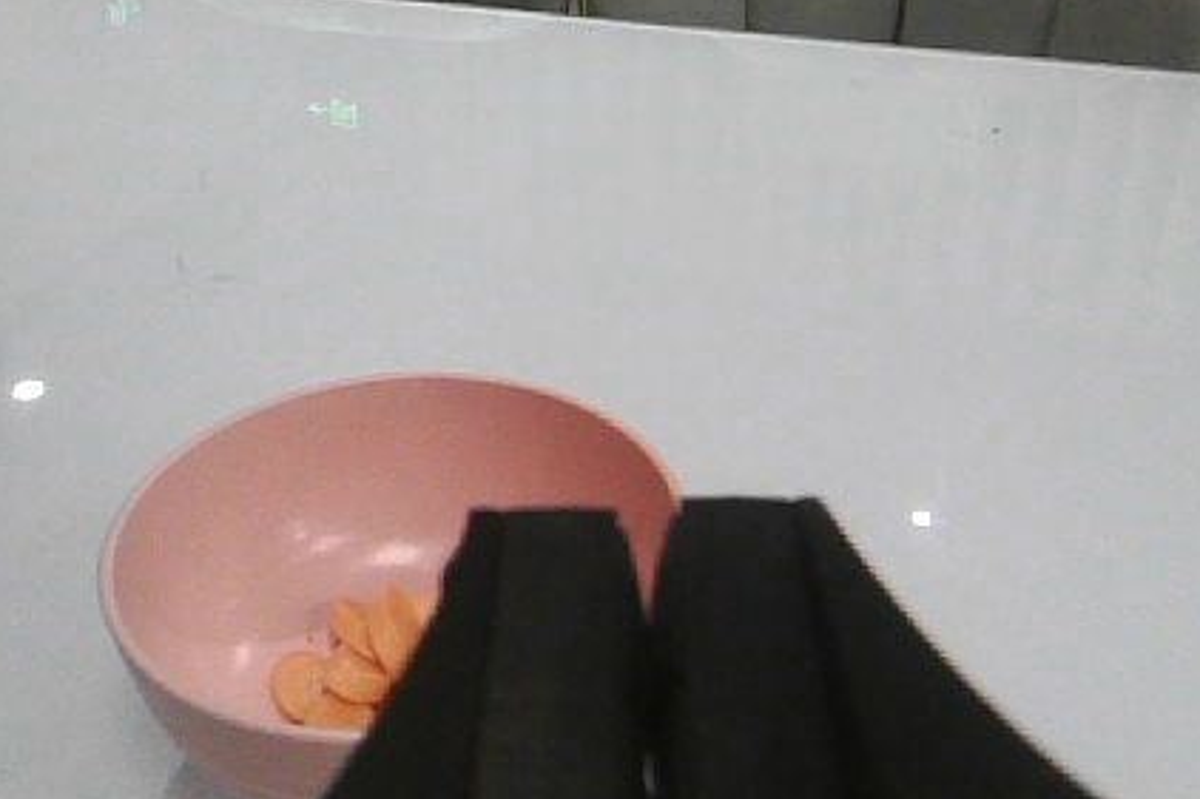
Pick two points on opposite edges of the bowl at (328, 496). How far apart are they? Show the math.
True size ≈ 13.4 cm
Edge pixels: (144, 693), (593, 408)
Apparent size = √((593 − 144)² + (693 − 408)²) = 532 px
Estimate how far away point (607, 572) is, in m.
0.101
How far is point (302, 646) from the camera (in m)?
0.365
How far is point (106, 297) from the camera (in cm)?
55.3
